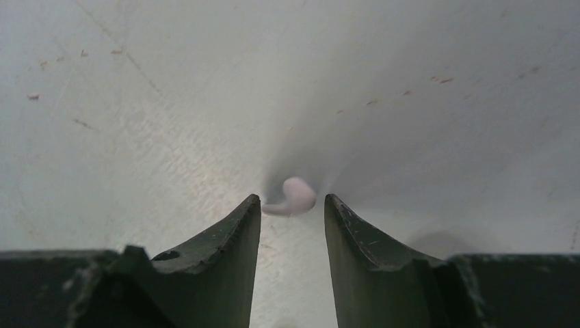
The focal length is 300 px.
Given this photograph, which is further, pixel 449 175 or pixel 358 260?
pixel 449 175

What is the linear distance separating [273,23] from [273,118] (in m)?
0.042

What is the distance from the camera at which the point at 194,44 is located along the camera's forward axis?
13.9cm

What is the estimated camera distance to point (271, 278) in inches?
6.83

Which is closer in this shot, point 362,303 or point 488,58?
point 362,303

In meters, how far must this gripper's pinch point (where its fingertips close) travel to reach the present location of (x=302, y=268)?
0.046

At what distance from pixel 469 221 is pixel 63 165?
22.7 centimetres

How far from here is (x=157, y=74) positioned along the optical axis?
0.481 ft

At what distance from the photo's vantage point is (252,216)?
121mm

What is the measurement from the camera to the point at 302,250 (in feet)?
0.536

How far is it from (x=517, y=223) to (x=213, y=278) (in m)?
0.144

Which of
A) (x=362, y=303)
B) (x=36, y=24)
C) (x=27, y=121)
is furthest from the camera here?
(x=27, y=121)

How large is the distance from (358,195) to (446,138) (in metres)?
0.048

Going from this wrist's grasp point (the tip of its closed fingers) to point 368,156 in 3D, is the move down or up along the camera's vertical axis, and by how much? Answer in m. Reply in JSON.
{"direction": "up", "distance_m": 0.022}

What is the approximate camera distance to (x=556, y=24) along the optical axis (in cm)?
11.2

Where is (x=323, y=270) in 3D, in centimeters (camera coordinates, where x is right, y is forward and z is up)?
(1.8, 16.5, -5.9)

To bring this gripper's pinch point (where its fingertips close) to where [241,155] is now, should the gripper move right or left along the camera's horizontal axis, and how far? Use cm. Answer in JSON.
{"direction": "left", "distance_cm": 2.5}

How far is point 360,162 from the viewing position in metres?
0.142

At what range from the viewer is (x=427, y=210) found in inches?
5.65

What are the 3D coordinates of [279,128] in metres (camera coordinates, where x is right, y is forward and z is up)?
(-0.006, 0.144, 0.018)

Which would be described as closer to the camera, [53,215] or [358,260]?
[358,260]

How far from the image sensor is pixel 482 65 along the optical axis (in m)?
0.120

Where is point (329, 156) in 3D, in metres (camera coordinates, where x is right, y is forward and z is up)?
(0.018, 0.144, 0.004)

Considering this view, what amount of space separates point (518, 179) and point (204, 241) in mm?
137

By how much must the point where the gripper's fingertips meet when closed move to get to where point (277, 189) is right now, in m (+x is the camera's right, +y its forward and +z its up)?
(-0.007, 0.005, 0.005)

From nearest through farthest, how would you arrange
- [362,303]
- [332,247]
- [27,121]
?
[362,303] < [332,247] < [27,121]

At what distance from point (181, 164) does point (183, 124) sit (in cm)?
2.2
